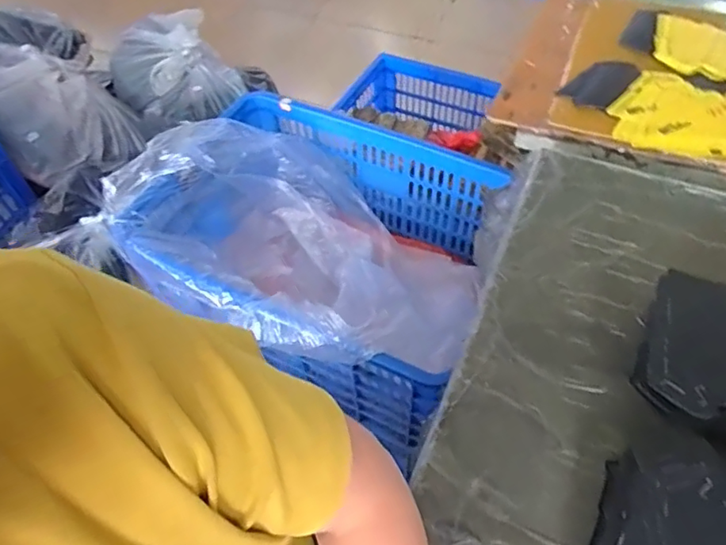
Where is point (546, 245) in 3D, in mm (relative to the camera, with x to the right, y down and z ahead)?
(195, -28, 590)

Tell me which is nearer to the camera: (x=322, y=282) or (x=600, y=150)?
(x=600, y=150)

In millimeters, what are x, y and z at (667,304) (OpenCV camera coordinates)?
(254, 27, 462)

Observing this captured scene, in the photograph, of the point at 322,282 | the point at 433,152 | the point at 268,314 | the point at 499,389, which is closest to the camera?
the point at 499,389

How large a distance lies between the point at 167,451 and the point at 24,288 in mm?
73

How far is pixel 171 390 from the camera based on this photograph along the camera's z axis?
0.666ft

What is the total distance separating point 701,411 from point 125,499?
402mm

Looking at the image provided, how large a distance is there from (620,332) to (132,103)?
4.812 ft

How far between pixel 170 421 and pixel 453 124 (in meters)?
1.353

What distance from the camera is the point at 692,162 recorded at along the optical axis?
657 mm

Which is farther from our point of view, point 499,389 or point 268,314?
point 268,314

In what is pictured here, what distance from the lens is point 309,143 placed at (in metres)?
1.064

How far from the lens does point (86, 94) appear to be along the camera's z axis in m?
1.441

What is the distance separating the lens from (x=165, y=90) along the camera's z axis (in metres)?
1.508

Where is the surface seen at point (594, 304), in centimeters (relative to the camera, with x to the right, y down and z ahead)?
(22.6, 3.1, 54.1)

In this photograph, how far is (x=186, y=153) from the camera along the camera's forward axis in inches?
36.30

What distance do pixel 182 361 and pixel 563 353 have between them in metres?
0.395

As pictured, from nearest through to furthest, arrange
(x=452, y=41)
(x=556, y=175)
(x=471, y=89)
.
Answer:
(x=556, y=175) → (x=471, y=89) → (x=452, y=41)

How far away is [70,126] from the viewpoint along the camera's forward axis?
1.392 meters

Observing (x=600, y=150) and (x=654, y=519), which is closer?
(x=654, y=519)

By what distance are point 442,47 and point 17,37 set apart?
1.443 metres

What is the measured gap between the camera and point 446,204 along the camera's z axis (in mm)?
1027

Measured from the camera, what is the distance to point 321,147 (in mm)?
1072
